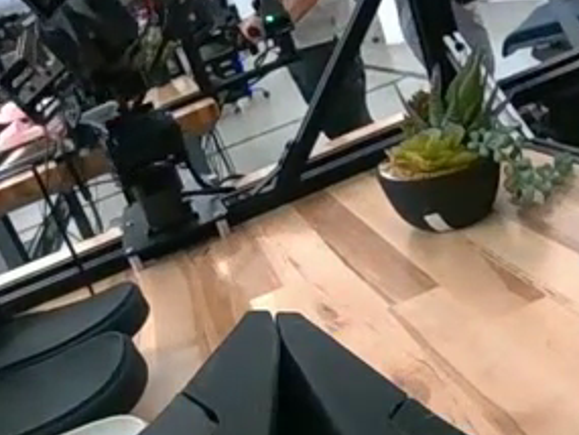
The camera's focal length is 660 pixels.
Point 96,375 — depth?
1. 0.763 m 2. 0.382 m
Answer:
2.
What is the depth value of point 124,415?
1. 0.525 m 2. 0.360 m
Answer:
2.
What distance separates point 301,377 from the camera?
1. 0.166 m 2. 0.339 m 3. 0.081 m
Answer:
3.
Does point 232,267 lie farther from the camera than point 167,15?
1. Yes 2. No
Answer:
1.
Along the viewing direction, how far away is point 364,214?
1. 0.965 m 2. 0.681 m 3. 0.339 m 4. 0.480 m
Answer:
2.
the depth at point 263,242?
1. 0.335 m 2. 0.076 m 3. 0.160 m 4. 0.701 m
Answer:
4.
